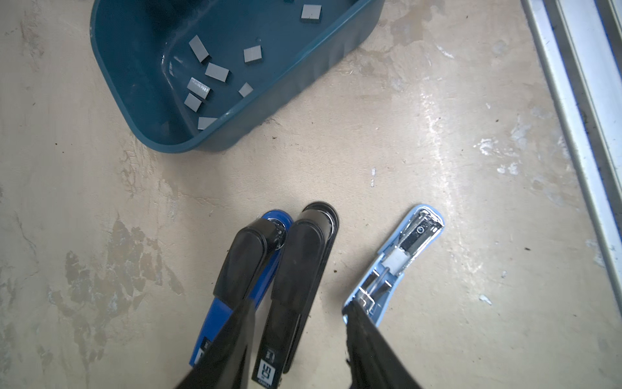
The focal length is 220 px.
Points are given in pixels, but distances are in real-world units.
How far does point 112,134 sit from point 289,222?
0.243 m

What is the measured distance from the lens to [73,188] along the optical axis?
27.7 centimetres

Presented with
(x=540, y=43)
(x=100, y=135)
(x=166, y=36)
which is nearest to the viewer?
(x=540, y=43)

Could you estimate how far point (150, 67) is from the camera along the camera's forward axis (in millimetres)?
229

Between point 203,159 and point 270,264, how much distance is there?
0.132m

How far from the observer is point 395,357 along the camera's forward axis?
0.062 meters

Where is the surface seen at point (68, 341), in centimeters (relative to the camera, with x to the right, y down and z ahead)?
(-28.7, 18.1, 27.2)

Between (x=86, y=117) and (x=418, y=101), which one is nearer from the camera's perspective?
(x=418, y=101)

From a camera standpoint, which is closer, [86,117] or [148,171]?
[148,171]

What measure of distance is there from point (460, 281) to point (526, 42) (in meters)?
0.188

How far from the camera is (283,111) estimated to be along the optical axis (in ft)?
0.714

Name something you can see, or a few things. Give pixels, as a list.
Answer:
- tub [295,88]

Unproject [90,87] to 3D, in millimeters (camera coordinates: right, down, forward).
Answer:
(-262, -118, 275)

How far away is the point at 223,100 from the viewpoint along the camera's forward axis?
227 mm

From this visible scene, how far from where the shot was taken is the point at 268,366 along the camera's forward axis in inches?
6.87

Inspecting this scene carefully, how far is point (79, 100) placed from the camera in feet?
0.914

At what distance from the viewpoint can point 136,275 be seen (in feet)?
0.825

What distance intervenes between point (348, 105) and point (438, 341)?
0.207m
